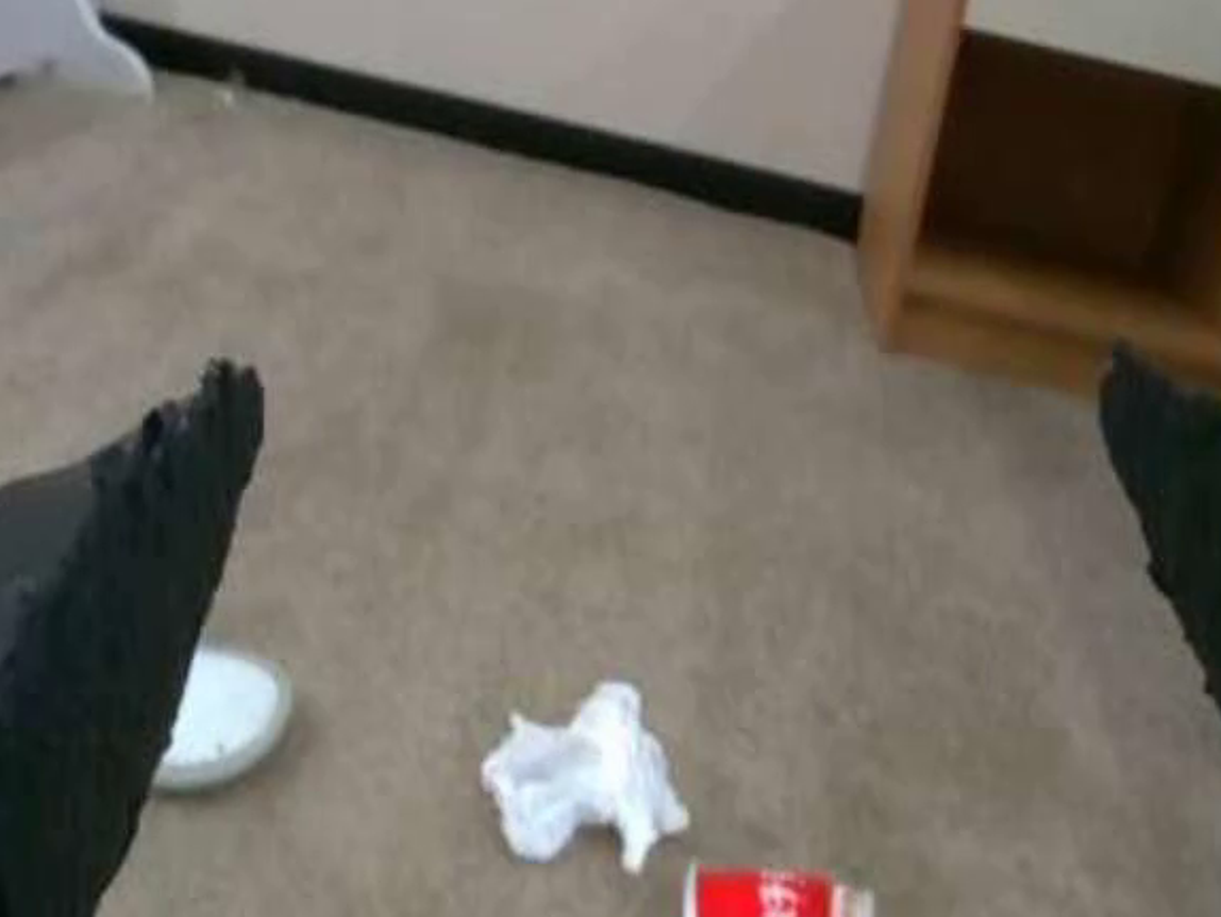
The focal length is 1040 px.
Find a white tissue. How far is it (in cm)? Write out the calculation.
Position in the image: (598, 769)
Edge pixels: (502, 821), (663, 761)
Size in the image = √((663 − 502)² + (821 − 761)²) = 172 px
True size ≈ 9.5 cm
Depth = focal length × true size / size in the image = 1040 × 9.5 / 172 = 57.4 cm
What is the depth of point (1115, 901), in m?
0.60
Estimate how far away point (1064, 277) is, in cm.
124.9
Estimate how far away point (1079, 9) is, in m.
1.04
